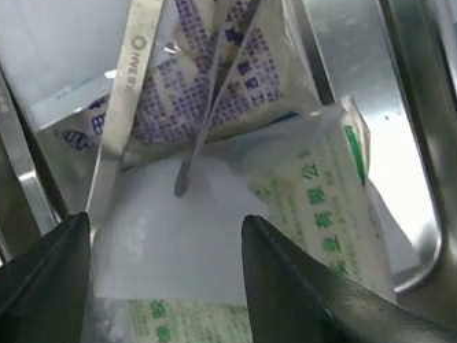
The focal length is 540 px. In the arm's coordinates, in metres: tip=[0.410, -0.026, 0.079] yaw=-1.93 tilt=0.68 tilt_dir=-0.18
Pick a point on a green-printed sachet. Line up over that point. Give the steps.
Green-printed sachet: pixel (324, 196)
Where the gripper would land: (177, 203)
Error right in the picture: about 0.045 m
Error up in the picture: about 0.004 m
Picture right, in the arm's axes = (cos(yaw), sin(yaw)) = (cos(-1.93), sin(-1.93)) = (-0.352, -0.936)
Picture up, in the arm's axes = (-sin(yaw), cos(yaw)) = (0.936, -0.352)
Move = error right * picture right + error up * picture up = 0.045 * (-0.352, -0.936) + 0.004 * (0.936, -0.352) = (-0.012, -0.044) m
New position = tip + move = (0.410, -0.026) + (-0.012, -0.044) = (0.398, -0.070) m
Distance to move = sqrt((-0.012)^2 + (-0.044)^2) = 0.046 m
Lined up before the move (within 0.02 m)? 0.046 >= 0.02, so no
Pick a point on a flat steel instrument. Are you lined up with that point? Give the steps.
Flat steel instrument: pixel (125, 87)
Where the gripper would land: (177, 203)
Error right in the picture: about -0.017 m
Error up in the picture: about 0.036 m
Picture right, in the arm's axes = (cos(yaw), sin(yaw)) = (cos(-1.93), sin(-1.93)) = (-0.352, -0.936)
Picture up, in the arm's axes = (-sin(yaw), cos(yaw)) = (0.936, -0.352)
Move = error right * picture right + error up * picture up = -0.017 * (-0.352, -0.936) + 0.036 * (0.936, -0.352) = (0.040, 0.003) m
New position = tip + move = (0.410, -0.026) + (0.040, 0.003) = (0.450, -0.023) m
Distance to move = sqrt(0.040^2 + 0.003^2) = 0.040 m
Lined up (within 0.02 m)? 0.040 >= 0.02, so no
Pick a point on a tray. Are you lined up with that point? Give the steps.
Tray: pixel (434, 100)
Where the gripper would land: (177, 203)
Error right in the picture: about 0.081 m
Error up in the picture: about 0.032 m
Picture right, in the arm's axes = (cos(yaw), sin(yaw)) = (cos(-1.93), sin(-1.93)) = (-0.352, -0.936)
Picture up, in the arm's axes = (-sin(yaw), cos(yaw)) = (0.936, -0.352)
Move = error right * picture right + error up * picture up = 0.081 * (-0.352, -0.936) + 0.032 * (0.936, -0.352) = (0.001, -0.087) m
New position = tip + move = (0.410, -0.026) + (0.001, -0.087) = (0.411, -0.113) m
Distance to move = sqrt(0.001^2 + (-0.087)^2) = 0.087 m
Lined up (within 0.02 m)? 0.087 >= 0.02, so no
